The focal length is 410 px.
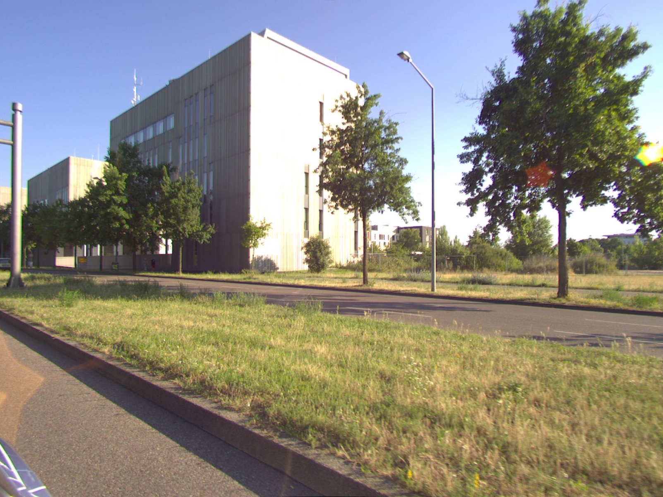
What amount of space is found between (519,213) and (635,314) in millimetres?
6772

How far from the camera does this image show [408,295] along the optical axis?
61.0ft

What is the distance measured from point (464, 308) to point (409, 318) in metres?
4.21

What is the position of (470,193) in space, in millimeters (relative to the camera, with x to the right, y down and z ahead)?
(6229, -2409, 18479)

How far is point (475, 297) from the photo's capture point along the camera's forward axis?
1761 cm

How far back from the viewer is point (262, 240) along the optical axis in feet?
93.1

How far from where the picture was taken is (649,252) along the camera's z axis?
238 feet

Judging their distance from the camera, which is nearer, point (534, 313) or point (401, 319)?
point (401, 319)

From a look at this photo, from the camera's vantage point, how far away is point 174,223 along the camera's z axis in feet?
112

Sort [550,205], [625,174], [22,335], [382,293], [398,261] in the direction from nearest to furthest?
[22,335]
[625,174]
[550,205]
[382,293]
[398,261]

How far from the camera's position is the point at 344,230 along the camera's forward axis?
50895mm

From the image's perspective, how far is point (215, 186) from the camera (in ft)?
148

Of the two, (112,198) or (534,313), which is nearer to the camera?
(534,313)

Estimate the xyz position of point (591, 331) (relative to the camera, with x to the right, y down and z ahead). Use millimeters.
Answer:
(5931, 1855, 9430)

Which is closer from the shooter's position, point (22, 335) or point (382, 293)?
point (22, 335)

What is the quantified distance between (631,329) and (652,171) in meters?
5.91

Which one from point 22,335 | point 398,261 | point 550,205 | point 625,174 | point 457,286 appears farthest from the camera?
point 398,261

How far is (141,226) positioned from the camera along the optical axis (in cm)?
3844

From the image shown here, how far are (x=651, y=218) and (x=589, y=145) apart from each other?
3924mm

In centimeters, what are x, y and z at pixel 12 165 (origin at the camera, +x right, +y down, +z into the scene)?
(-1227, -310, 1588)

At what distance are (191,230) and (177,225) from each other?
1.73m

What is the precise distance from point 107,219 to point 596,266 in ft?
177

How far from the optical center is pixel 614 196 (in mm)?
15464
